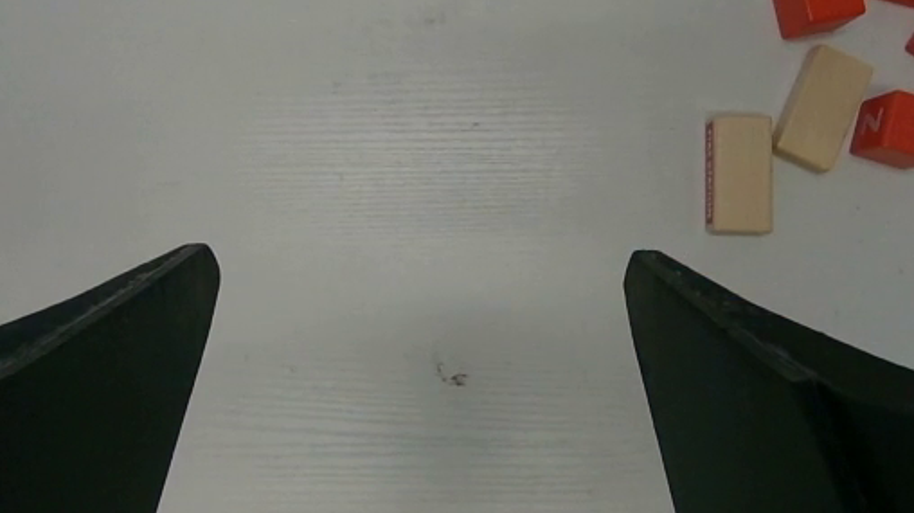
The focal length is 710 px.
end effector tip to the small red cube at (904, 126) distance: 297 mm
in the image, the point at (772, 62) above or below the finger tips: Above
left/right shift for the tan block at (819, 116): Right 193 mm
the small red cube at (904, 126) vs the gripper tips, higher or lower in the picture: Higher
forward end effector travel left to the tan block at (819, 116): 169 mm
